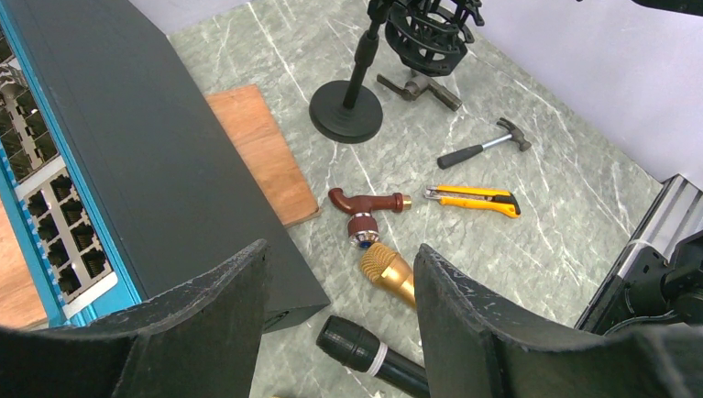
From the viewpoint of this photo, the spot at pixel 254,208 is 40.7 cm away.
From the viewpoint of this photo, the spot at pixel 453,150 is 60.6 cm away.
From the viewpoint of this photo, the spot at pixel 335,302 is 46.6 cm away.
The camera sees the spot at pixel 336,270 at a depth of 48.5 cm.
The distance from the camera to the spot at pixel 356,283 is 48.1 cm.
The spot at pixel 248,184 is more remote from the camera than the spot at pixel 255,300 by 32.7 cm.
